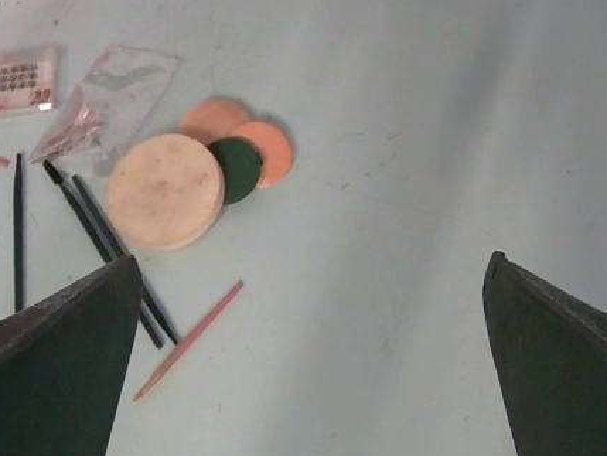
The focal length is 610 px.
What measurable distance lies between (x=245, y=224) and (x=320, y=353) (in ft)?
0.365

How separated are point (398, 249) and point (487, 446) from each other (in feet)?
0.472

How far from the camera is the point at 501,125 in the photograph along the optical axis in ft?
1.614

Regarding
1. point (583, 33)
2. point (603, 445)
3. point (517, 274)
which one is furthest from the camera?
point (583, 33)

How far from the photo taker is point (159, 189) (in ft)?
1.484

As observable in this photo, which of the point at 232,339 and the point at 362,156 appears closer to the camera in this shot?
the point at 232,339

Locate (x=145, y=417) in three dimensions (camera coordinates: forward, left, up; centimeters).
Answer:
(40.1, 10.2, -12.2)

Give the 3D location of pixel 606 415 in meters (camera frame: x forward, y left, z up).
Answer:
(0.088, -0.044, -0.027)

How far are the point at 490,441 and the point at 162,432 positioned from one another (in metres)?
0.209

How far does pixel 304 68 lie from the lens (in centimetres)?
52.1

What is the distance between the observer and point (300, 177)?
1.557 feet

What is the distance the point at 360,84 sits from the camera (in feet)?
1.682

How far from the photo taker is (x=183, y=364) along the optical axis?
16.33 inches

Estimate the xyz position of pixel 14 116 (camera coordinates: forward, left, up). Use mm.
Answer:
(505, 239, 92)

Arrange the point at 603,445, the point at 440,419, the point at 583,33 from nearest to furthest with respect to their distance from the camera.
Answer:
the point at 603,445 → the point at 440,419 → the point at 583,33

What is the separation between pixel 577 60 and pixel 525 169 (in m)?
0.127

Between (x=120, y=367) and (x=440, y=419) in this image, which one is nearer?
(x=120, y=367)

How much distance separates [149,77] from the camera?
0.519m

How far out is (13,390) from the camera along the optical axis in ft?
0.289

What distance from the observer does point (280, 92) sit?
1.674ft

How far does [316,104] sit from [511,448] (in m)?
0.295

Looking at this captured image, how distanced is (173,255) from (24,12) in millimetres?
291
